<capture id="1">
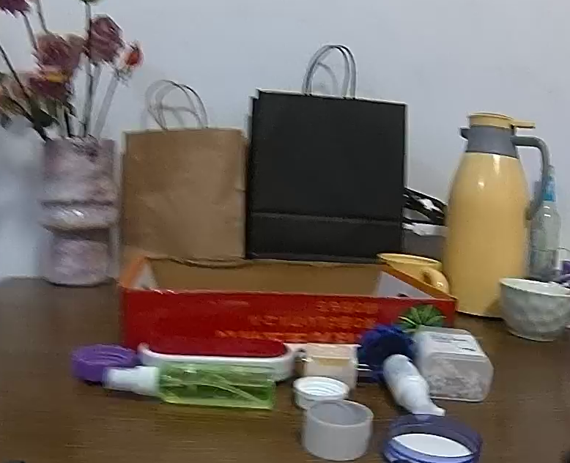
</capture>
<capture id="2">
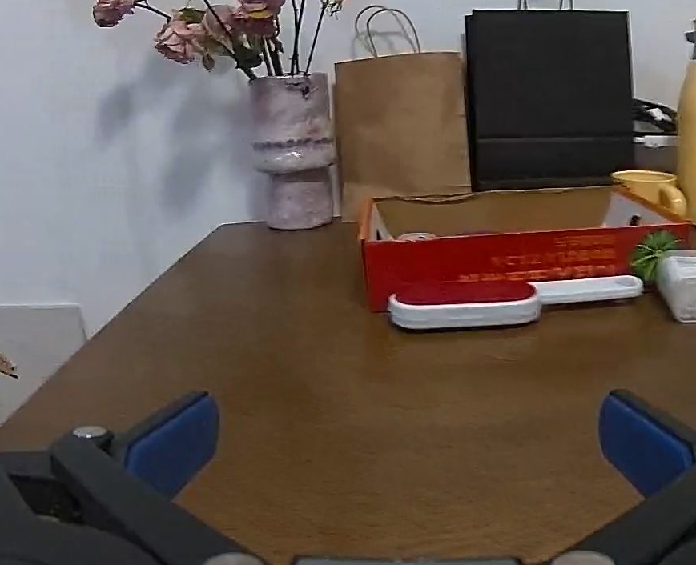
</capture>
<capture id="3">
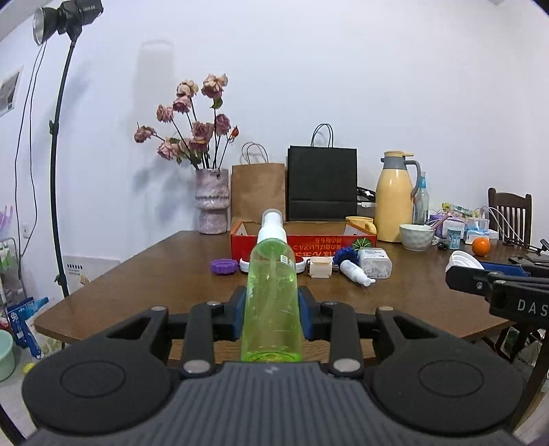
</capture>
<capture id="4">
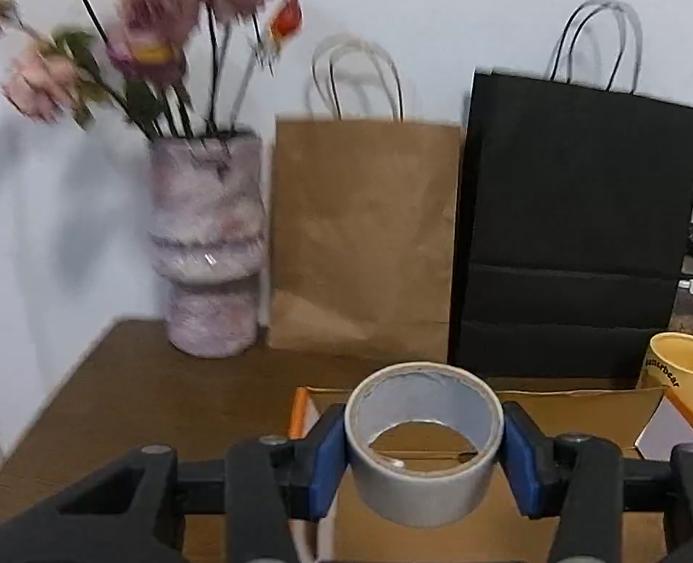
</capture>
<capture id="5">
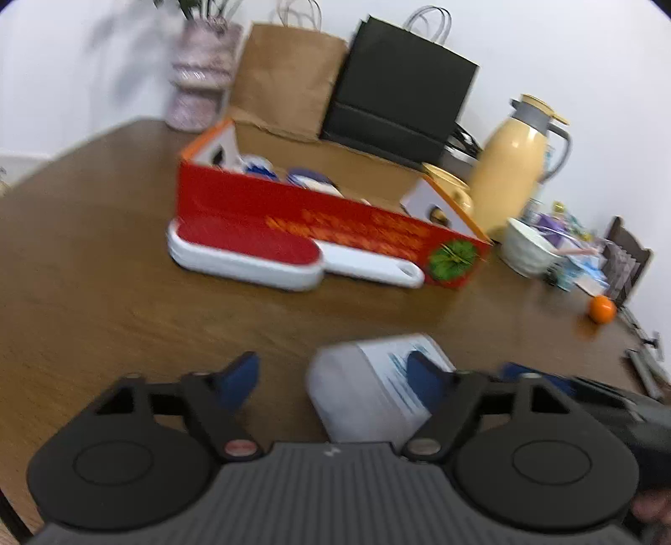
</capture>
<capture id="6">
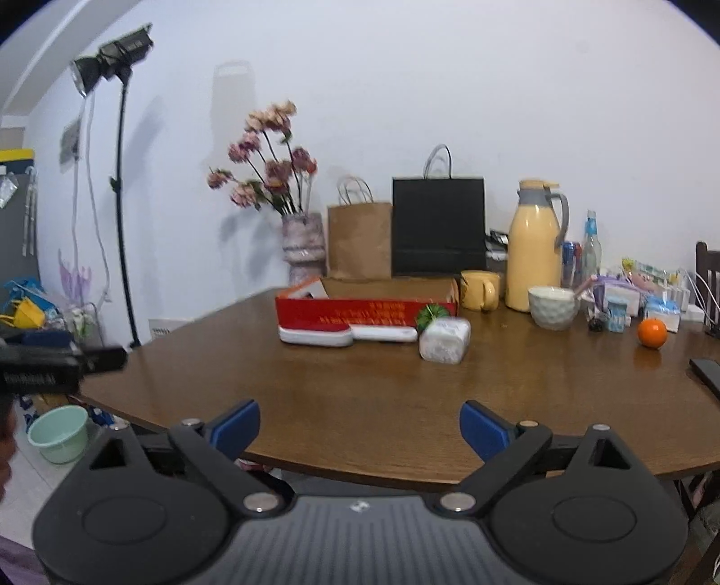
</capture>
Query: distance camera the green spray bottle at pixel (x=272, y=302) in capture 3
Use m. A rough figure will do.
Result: The green spray bottle at pixel (x=272, y=302) in capture 3 sits about 0.13 meters away.
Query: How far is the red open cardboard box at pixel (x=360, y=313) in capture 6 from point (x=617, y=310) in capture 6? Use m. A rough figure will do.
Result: Looks like 0.53 meters.
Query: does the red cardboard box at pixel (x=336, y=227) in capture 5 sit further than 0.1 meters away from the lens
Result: yes
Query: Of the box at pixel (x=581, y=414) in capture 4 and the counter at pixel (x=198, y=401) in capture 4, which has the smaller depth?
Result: The closer one is the box.
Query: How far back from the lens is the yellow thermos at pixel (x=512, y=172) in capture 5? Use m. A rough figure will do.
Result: Its depth is about 0.50 meters.
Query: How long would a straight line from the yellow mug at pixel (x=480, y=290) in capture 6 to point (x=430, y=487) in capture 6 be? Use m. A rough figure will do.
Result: Roughly 0.56 meters.
